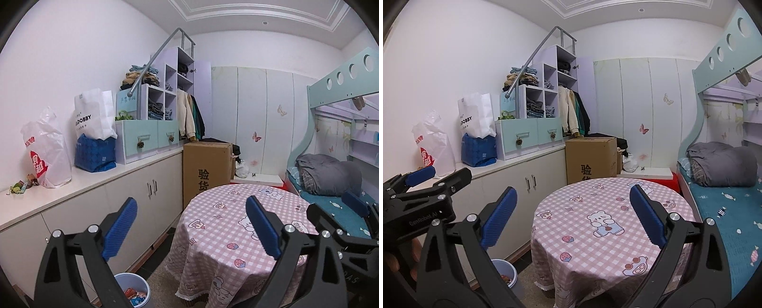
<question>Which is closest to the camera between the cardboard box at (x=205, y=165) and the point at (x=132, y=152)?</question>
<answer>point at (x=132, y=152)</answer>
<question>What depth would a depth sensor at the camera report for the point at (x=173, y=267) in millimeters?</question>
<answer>571</answer>
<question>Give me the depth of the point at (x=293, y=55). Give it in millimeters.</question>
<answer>1284</answer>
